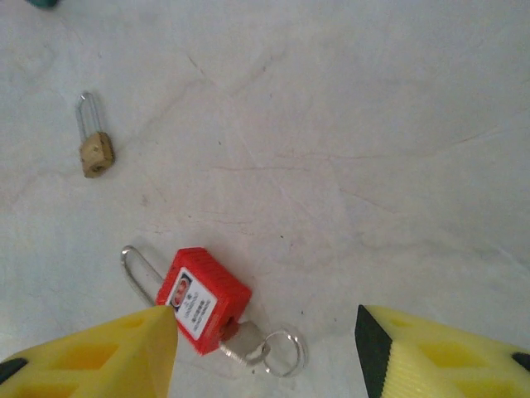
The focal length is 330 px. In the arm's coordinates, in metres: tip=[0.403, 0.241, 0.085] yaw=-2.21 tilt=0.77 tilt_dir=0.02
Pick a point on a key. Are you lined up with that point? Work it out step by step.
Key: at (240, 340)
Where the gripper would land if lowered straight down: (342, 289)
Offset right in the picture ≈ -0.052 m
Offset up in the picture ≈ -0.027 m
Picture right, in the arm's axes = (cos(yaw), sin(yaw)) = (cos(-2.21), sin(-2.21)) = (-0.597, -0.803)
Picture up, in the arm's axes = (-sin(yaw), cos(yaw)) = (0.803, -0.597)
Move = offset right × picture right + offset up × picture up = -0.052 × (-0.597, -0.803) + (-0.027) × (0.803, -0.597) = (0.009, 0.058) m
New position = tip + move = (0.403, 0.241) + (0.009, 0.058) = (0.412, 0.299) m
Length of the move = √(0.009² + 0.058²) = 0.059 m
Lined up (within 0.02 m)? 0.059 ≥ 0.02, so no
